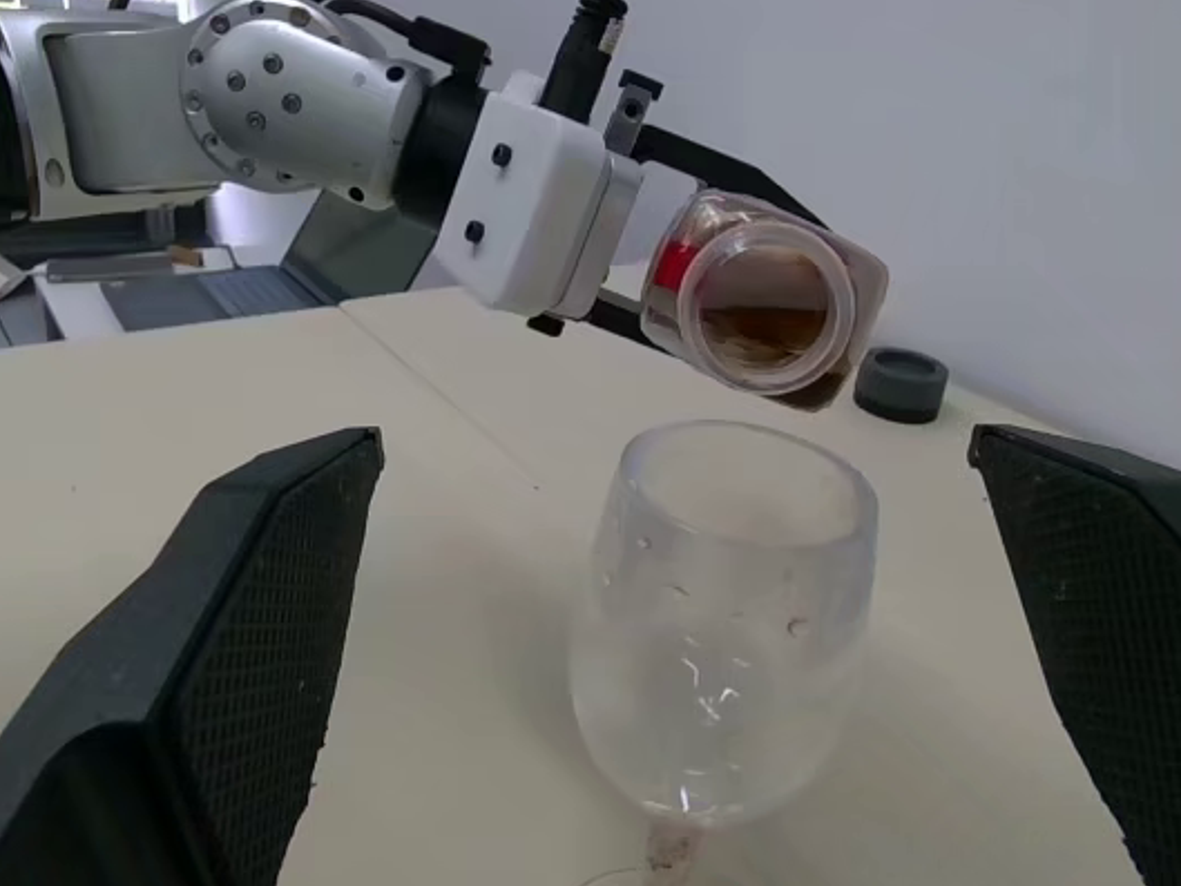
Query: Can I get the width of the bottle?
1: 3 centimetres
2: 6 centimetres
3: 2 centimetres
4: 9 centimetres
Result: 2
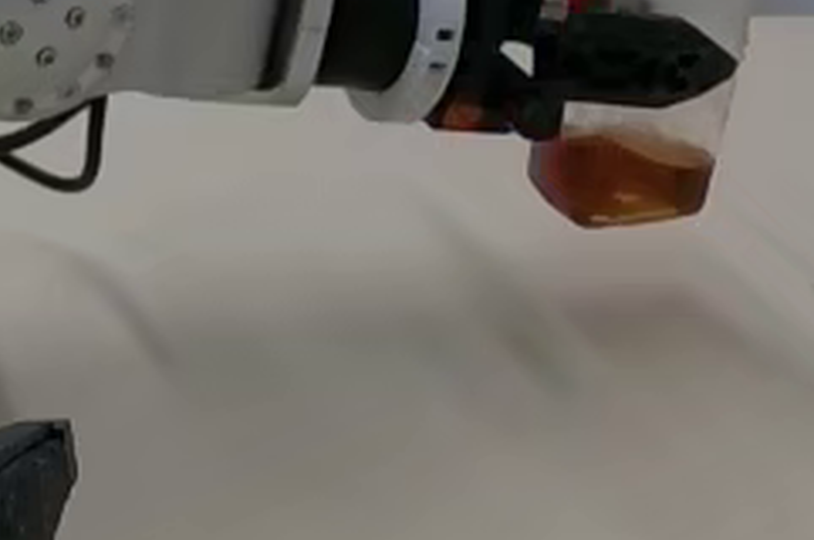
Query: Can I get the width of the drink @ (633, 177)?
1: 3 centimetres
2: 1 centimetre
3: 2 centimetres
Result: 1
